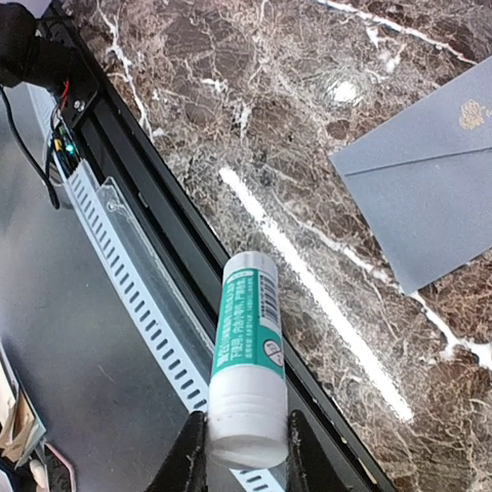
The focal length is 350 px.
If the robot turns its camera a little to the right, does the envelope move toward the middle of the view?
Yes
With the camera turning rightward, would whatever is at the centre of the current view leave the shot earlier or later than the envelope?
Earlier
